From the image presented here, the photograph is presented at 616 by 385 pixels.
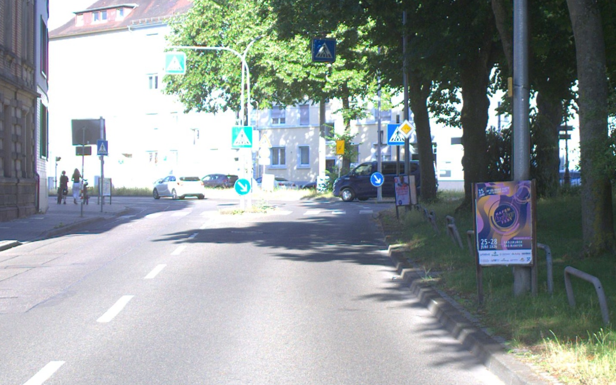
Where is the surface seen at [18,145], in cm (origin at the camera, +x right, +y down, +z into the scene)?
(-885, -142, 4545)

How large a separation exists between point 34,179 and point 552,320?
118ft

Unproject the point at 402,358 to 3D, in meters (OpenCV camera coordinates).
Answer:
(0.76, 1.32, 11.94)

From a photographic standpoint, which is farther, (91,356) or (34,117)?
(34,117)

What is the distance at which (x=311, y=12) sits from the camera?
48613 millimetres

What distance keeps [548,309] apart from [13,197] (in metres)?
31.4

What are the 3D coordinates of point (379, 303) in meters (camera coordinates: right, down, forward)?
(0.80, 1.24, 16.71)

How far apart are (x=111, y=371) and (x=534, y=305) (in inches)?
199

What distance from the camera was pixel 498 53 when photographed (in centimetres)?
3797

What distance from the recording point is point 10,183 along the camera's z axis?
140 ft

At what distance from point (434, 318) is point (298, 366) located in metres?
4.19

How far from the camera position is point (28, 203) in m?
45.9

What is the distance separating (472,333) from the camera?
44.1 ft

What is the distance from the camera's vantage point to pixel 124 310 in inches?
602

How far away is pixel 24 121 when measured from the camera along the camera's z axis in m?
45.7

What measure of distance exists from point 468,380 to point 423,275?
9.30 meters

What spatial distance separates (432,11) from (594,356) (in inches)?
1225

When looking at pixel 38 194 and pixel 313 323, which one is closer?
pixel 313 323

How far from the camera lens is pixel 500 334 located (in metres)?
12.7

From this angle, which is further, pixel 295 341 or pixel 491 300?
pixel 491 300

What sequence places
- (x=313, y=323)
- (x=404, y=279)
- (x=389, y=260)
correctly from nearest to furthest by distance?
(x=313, y=323) < (x=404, y=279) < (x=389, y=260)

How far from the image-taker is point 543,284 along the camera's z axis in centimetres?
1536

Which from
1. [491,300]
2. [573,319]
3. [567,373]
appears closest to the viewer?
[567,373]
